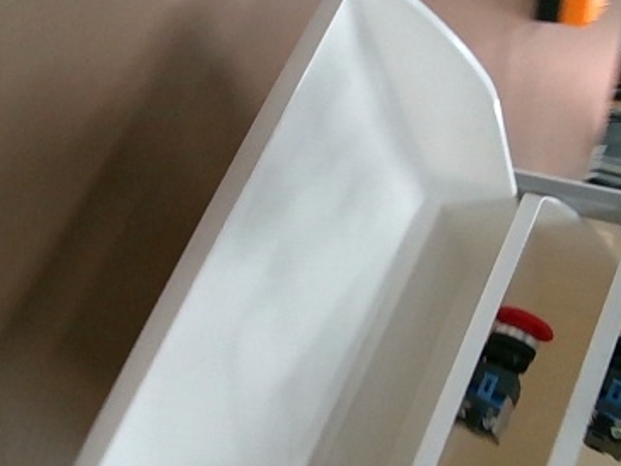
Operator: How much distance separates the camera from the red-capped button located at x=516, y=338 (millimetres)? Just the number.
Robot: 392
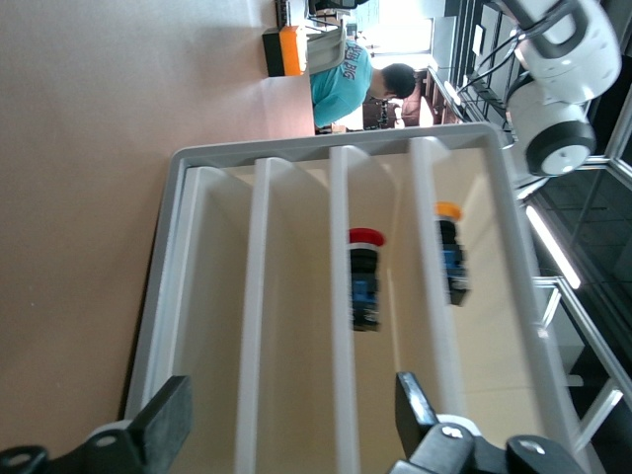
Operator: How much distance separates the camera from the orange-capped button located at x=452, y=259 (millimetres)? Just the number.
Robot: 285
